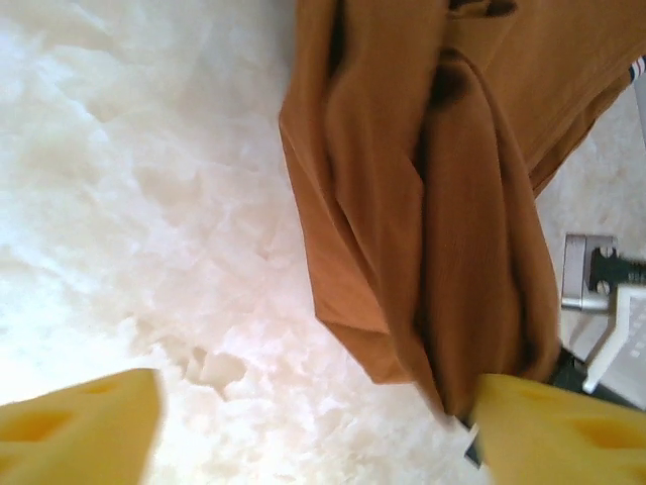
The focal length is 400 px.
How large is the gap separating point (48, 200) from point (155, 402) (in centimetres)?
13.1

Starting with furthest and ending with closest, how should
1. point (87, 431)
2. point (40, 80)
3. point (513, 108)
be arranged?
point (513, 108), point (40, 80), point (87, 431)

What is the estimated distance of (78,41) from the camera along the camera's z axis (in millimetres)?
167

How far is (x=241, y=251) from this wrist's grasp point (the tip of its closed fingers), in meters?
0.144

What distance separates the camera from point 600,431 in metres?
0.071

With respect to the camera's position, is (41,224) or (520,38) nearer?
(41,224)

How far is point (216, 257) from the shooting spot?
0.222 m

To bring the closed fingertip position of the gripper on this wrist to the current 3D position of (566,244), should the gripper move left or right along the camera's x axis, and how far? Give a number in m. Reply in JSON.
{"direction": "right", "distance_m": 0.132}

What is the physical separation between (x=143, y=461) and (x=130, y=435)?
0.47 inches

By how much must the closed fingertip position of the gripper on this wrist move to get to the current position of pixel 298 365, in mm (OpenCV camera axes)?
(-13, 46, 175)

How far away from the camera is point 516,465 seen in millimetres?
78

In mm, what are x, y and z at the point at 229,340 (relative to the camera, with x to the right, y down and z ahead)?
(-52, 57, 239)

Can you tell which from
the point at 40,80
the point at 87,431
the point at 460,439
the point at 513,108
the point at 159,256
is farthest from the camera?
the point at 460,439

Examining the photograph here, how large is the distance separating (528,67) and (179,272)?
9.76 inches

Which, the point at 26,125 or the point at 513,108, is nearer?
the point at 26,125

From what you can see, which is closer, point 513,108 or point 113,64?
point 113,64

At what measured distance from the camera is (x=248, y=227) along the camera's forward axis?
0.741ft

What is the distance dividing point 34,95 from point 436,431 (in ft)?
1.261

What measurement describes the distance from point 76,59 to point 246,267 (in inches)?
5.05

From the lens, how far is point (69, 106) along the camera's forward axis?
172mm

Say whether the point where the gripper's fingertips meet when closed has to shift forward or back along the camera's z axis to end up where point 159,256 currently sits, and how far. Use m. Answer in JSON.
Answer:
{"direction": "forward", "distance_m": 0.113}

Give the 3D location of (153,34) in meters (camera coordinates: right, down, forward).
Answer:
(-0.074, -0.096, 0.180)

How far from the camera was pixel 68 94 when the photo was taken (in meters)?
0.170

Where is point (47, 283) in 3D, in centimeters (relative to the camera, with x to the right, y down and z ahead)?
(-12.7, 1.8, 18.6)

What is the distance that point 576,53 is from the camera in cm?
25.9

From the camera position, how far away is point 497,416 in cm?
8.5

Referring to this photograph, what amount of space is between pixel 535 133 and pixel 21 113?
0.300 metres
